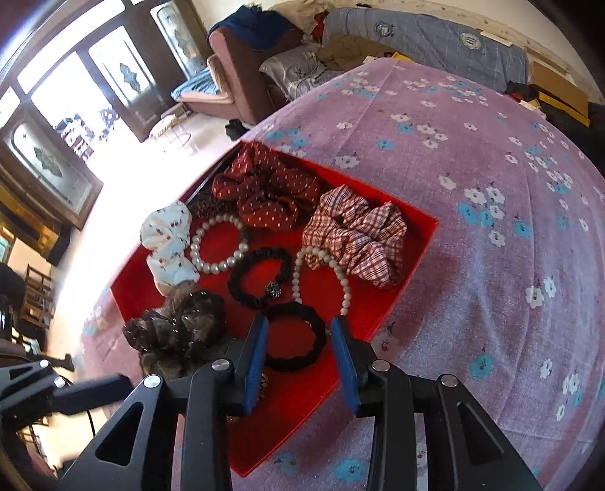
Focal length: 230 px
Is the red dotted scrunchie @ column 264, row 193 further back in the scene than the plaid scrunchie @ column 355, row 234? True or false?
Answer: true
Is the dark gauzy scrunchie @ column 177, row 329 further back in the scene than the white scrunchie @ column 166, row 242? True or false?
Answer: false
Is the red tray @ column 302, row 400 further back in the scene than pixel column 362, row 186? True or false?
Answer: false
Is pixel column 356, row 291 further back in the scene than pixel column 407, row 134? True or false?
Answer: false
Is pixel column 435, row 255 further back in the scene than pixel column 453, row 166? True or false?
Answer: false
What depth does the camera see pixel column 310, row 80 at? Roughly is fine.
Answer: 110 cm
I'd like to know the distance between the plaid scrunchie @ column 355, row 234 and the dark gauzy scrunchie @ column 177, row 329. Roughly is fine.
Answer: 15 cm
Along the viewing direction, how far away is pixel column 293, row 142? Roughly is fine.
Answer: 28 cm
